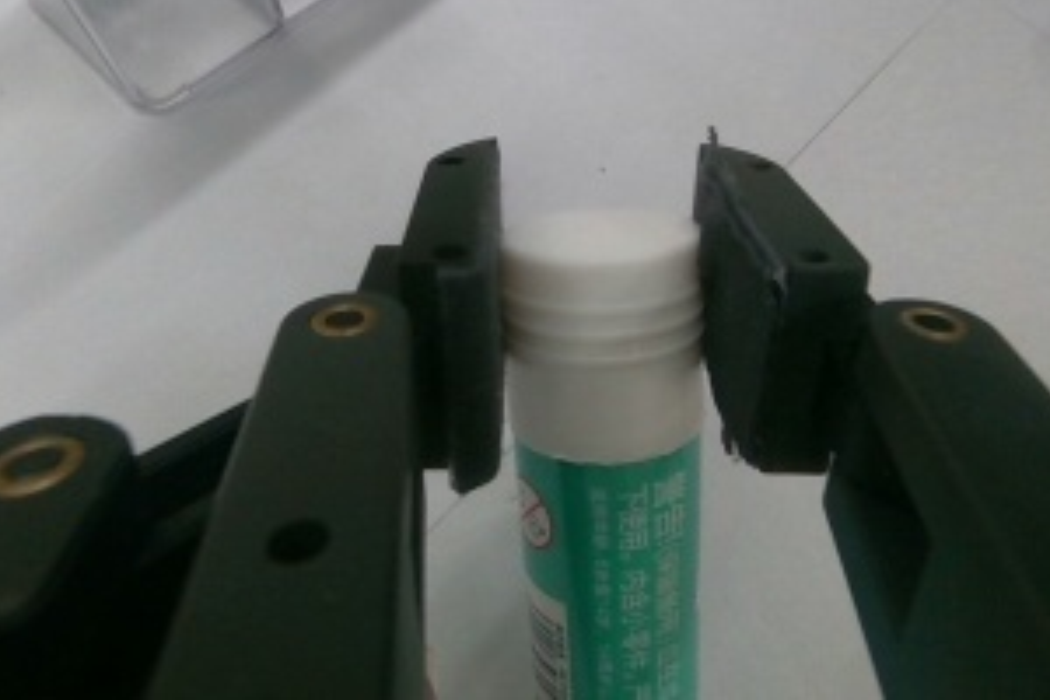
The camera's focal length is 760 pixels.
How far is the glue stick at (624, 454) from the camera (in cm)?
9.8
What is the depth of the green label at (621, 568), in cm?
10.0
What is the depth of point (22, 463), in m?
0.061
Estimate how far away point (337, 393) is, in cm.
6.9
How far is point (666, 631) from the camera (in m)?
0.101
